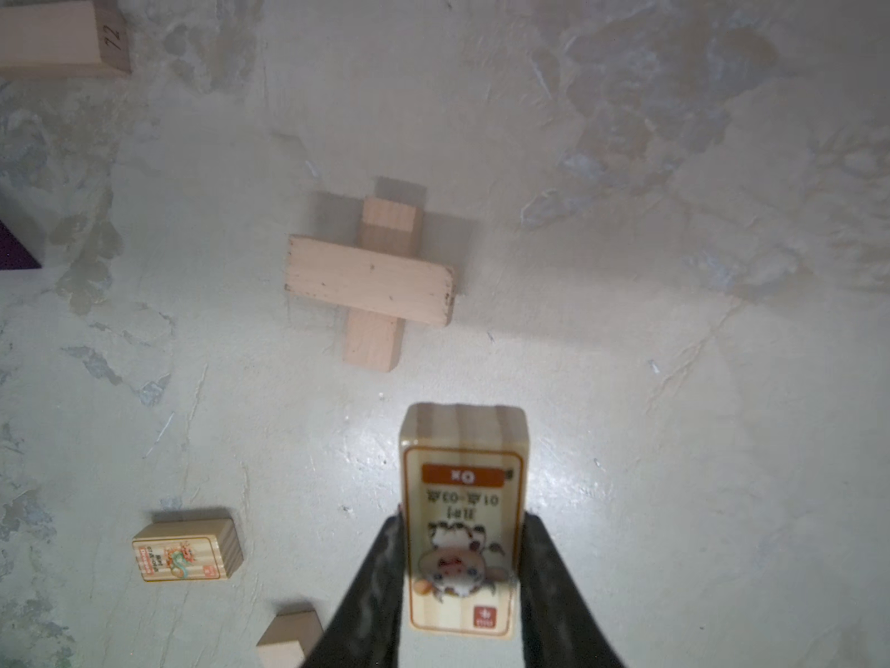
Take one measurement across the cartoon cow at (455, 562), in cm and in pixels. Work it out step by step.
Actual size ≈ 2.0 cm
Edges: (420, 557), (505, 569)
Size in the image = √((505 − 420)² + (569 − 557)²) = 86 px
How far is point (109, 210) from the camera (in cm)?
20.7
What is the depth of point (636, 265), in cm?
17.2
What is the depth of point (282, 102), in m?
0.183
